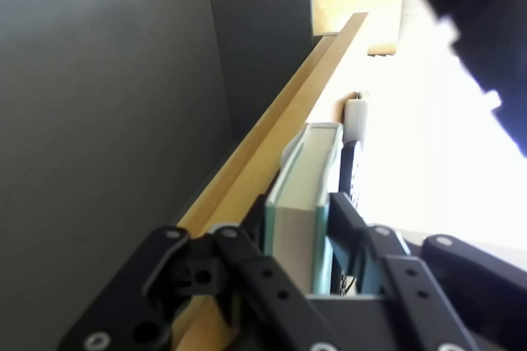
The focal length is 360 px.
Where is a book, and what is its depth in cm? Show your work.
Pixel: (297, 243)
Edges: (265, 203), (328, 208)
Size in the image = sqrt((328 - 265)^2 + (208 - 203)^2) = 63 px
Actual size: about 2.5 cm
Distance = focal length * actual size / size in the image = 360 * 2.5 / 63 = 14.3 cm
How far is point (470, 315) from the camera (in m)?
0.11
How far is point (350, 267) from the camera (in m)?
0.12
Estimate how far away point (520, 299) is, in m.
0.10
